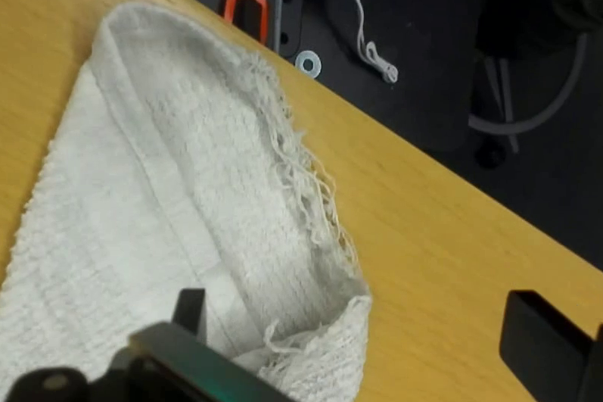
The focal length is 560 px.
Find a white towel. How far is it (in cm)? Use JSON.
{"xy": [158, 212], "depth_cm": 23.3}
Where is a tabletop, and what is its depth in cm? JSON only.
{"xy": [446, 347], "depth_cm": 29.4}
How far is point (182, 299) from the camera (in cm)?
14.4
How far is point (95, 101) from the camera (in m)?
0.221
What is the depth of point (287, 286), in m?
0.256
